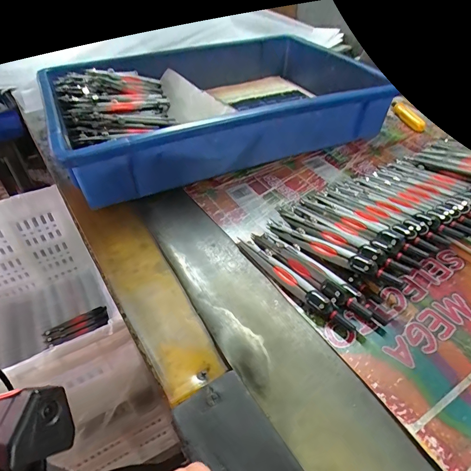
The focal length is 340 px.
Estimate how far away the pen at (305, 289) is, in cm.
28.5
